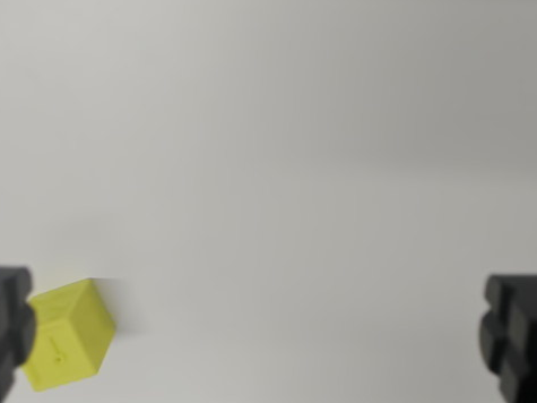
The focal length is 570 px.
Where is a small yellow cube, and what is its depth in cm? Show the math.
Location: (77, 328)
Opposite edges: (50, 291), (79, 379)
Size in pixels = √((79 - 50)² + (379 - 291)²) = 93 px
Actual size ≈ 7.4 cm
Depth = focal length × actual size / size in pixels = 570 × 7.4 / 93 = 45.4 cm
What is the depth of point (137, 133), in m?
0.438
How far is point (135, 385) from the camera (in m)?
0.509
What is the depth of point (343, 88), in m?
0.427
